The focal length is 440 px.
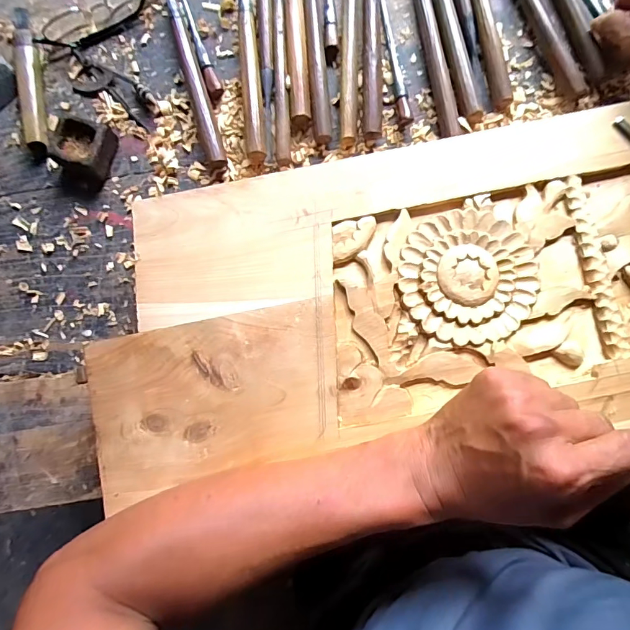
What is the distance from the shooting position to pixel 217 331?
34.6 cm

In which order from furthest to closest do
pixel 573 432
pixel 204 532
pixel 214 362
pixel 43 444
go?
pixel 43 444 → pixel 214 362 → pixel 204 532 → pixel 573 432

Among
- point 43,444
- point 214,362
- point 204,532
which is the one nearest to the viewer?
point 204,532

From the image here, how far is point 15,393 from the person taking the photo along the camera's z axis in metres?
0.408

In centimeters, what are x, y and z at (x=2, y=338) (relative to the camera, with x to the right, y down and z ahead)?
(-29.5, 2.2, 41.6)

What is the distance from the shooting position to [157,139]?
0.429m

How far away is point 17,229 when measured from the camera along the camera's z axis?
428 mm

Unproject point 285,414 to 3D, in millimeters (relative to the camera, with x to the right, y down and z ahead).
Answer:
(-22, 76, 337)

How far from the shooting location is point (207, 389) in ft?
1.119

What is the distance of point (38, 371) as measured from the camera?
0.412 m

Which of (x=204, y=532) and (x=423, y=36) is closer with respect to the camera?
(x=204, y=532)

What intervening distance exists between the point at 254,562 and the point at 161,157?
362 mm

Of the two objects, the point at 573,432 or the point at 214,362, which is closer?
the point at 573,432

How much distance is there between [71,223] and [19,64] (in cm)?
16.3

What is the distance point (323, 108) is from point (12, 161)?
312mm

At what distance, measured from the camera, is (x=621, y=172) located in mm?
352

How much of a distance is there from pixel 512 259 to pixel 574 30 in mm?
247

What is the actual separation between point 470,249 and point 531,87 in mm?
196

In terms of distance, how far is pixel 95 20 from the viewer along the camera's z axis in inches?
17.16

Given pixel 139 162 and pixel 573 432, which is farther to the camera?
pixel 139 162

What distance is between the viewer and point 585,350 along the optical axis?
340 millimetres

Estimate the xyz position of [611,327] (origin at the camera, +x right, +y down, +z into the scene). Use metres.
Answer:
(0.227, 0.010, 0.334)

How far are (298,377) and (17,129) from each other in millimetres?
376
